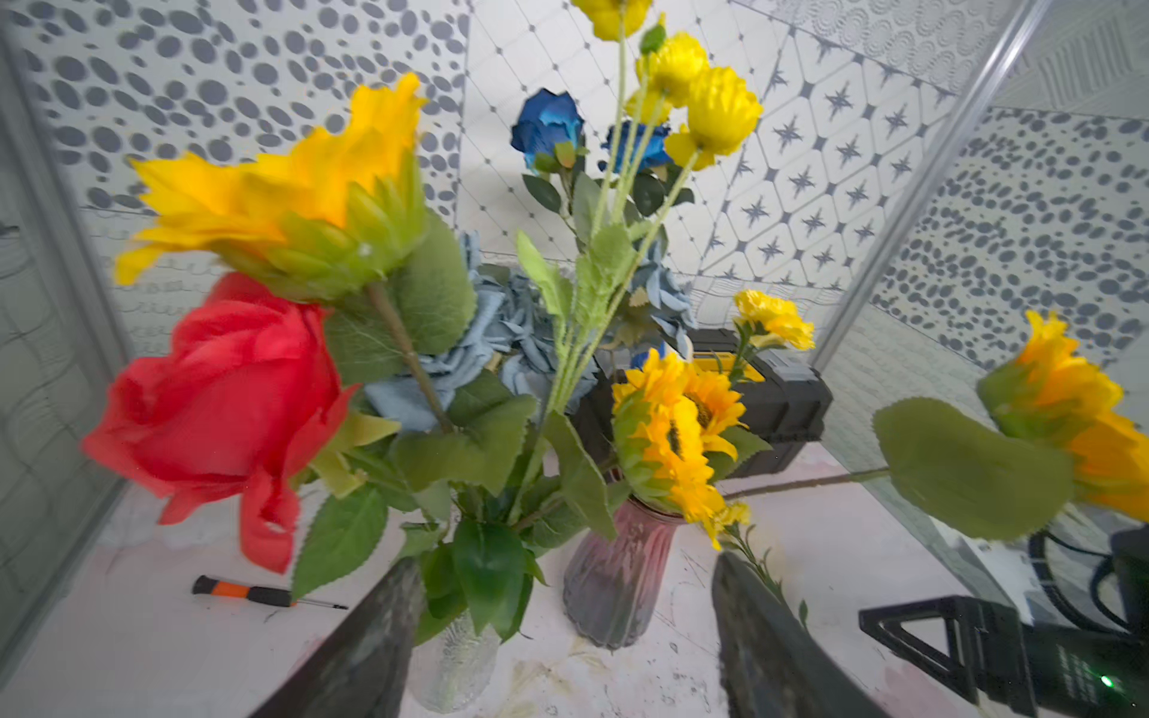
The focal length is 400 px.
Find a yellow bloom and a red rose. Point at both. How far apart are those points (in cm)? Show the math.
Yellow bloom: at (724, 110), depth ≈ 22.8 cm
Red rose: at (221, 417), depth ≈ 11.0 cm
Gap in the image plane ≈ 23.3 cm
Depth gap = 22.8 - 11.0 = 11.8 cm
Total distance = √(gap in the image plane² + depth gap²) = √(23.3² + 11.8²) = 26.1 cm
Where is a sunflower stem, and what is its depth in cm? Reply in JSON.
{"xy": [404, 347], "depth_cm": 16.5}
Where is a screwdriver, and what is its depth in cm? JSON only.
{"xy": [261, 594], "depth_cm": 39.8}
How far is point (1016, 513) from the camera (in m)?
0.17
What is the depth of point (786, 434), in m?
0.65
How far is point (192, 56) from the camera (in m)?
0.39
